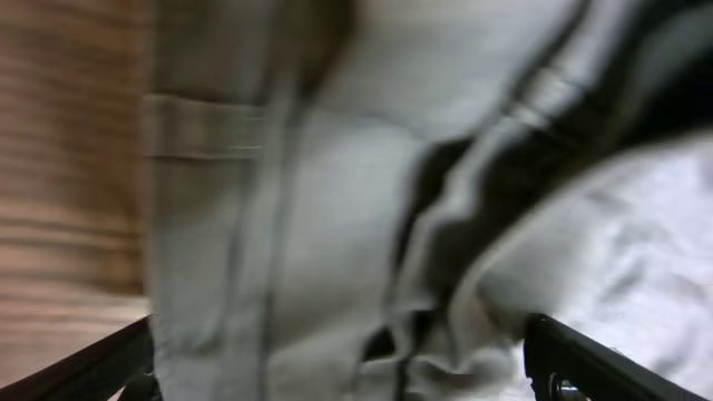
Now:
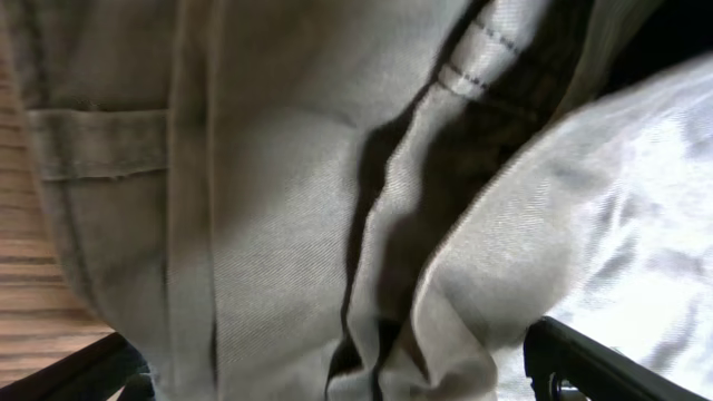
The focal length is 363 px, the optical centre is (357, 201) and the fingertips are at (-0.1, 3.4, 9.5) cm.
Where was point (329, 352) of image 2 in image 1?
[361, 340]
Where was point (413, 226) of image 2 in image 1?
[460, 232]
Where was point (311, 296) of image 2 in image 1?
[357, 286]
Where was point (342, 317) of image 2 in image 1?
[382, 307]
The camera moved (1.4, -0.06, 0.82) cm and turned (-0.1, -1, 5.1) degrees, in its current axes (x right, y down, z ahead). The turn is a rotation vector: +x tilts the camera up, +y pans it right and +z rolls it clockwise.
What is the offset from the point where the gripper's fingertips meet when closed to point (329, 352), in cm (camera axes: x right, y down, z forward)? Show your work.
Same point in image 1: (361, 340)
Lens distortion: small
With the camera's turn undone = (361, 340) rotated by (0.1, 1, -5.1) degrees = (380, 338)
Disparity in x = 380 - 329 = 51 px
Pixels from centre = 380 - 357 = 23 px
Depth = (focal length * move right - pixels from centre * move ahead) / disparity = (363 * 1.4 - 23 * 0.82) / 51 = (508.2 - 18.86) / 51 = 489.34 / 51 = 9.6 cm
Right of the camera = (x - centre x) * depth / focal length = (329 - 357) * 9.6 / 363 = -0.7 cm
Down from the camera = (y - centre y) * depth / focal length = (352 - 201) * 9.6 / 363 = 4.0 cm
From the fingertips = (right, down, depth) - fingertips = (-0.7, 4.0, 9.6) - (-0.1, 3.4, 9.5) = (-0.6, 0.6, 0.1) cm
Would the fingertips close on that exact spot? yes
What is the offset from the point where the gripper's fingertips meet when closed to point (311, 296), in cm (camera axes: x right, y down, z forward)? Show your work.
Same point in image 1: (357, 286)
Lens distortion: small
With the camera's turn undone = (357, 286) rotated by (0.1, 1, -5.1) degrees = (371, 285)
Disparity in x = 371 - 311 = 60 px
Pixels from centre = 371 - 357 = 14 px
Depth = (focal length * move right - pixels from centre * move ahead) / disparity = (363 * 1.4 - 14 * 0.82) / 60 = (508.2 - 11.48) / 60 = 496.72 / 60 = 8.3 cm
Right of the camera = (x - centre x) * depth / focal length = (311 - 357) * 8.3 / 363 = -1.1 cm
Down from the camera = (y - centre y) * depth / focal length = (296 - 201) * 8.3 / 363 = 2.2 cm
From the fingertips = (right, down, depth) - fingertips = (-1.1, 2.2, 8.3) - (-0.1, 3.4, 9.5) = (-1.0, -1.2, -1.2) cm
Would the fingertips close on that exact spot? maybe
